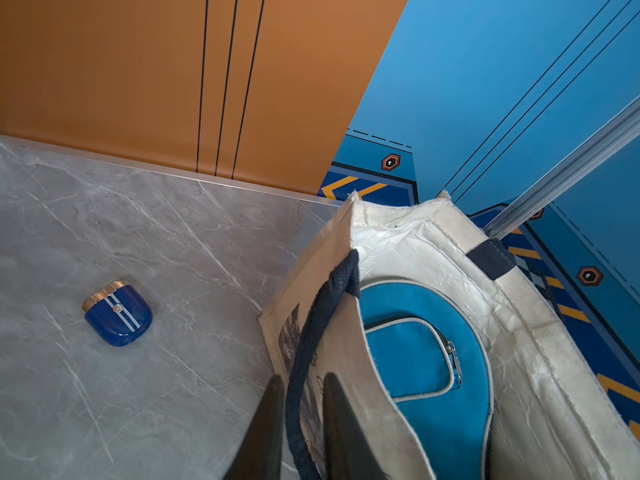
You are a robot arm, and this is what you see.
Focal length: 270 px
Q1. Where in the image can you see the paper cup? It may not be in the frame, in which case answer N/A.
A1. N/A

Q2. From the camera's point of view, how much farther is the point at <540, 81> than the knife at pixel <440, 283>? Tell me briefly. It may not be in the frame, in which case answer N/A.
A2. N/A

